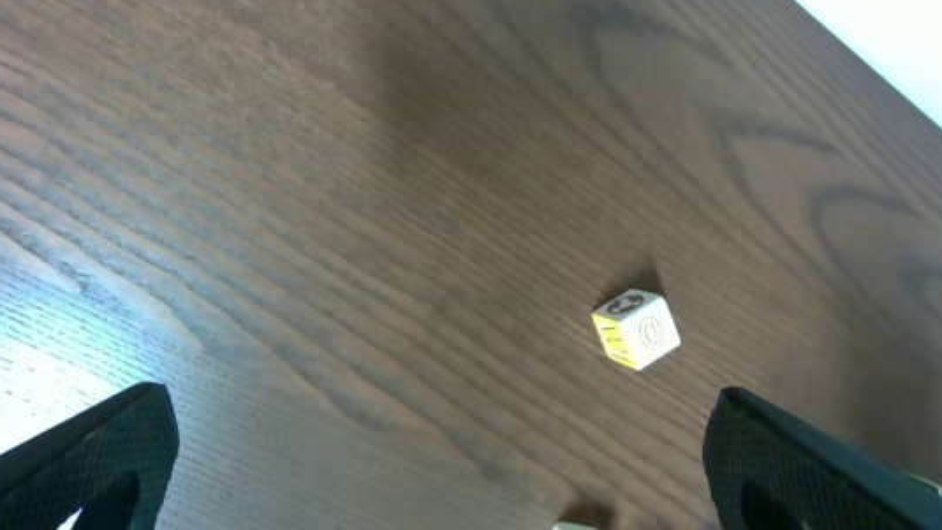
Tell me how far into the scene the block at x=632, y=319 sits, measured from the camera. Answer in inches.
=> That's 12.0 inches.
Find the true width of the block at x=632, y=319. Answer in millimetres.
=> About 42 millimetres across.
